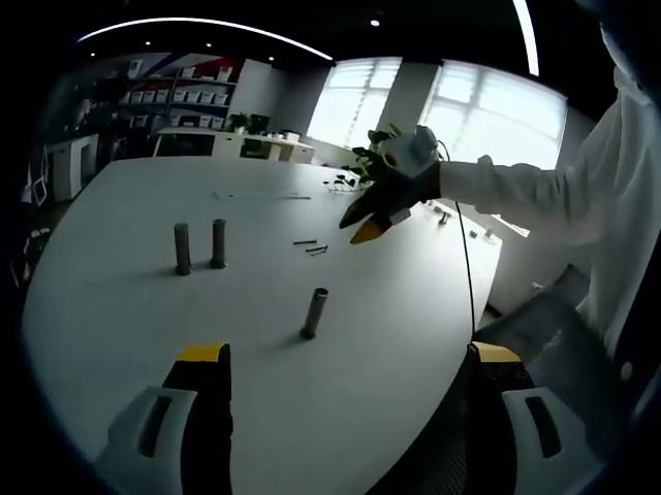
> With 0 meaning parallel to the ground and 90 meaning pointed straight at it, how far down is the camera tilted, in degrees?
Roughly 27 degrees.
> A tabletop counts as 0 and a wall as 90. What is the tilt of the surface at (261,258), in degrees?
Roughly 0 degrees.
